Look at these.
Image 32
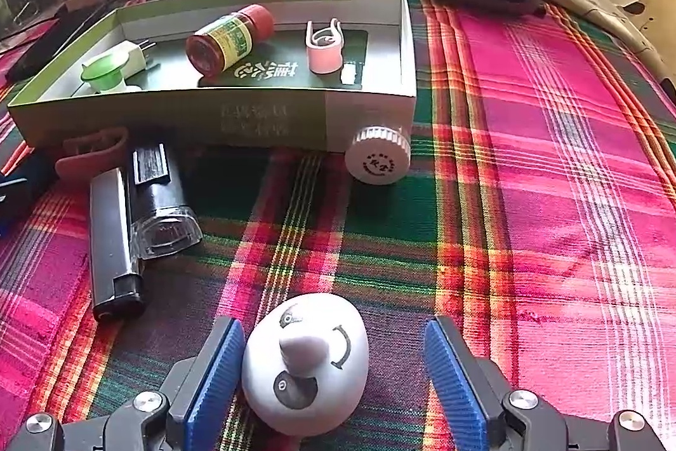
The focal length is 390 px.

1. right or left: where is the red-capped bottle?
Left
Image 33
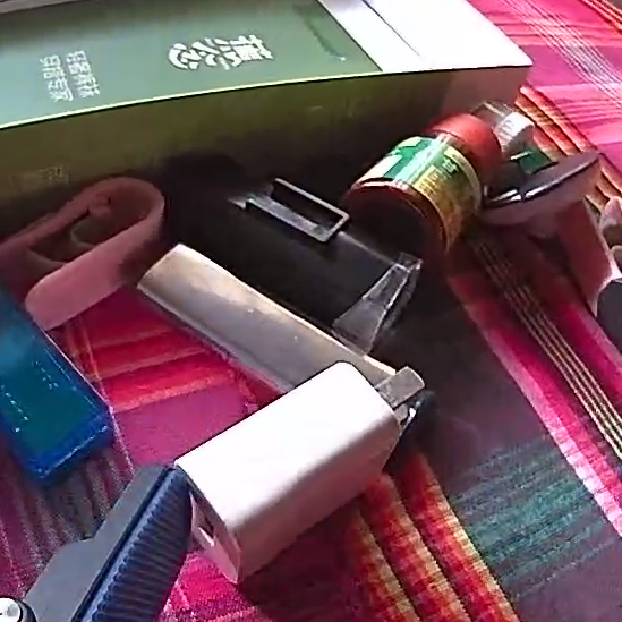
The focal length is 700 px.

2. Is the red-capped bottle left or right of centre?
Right
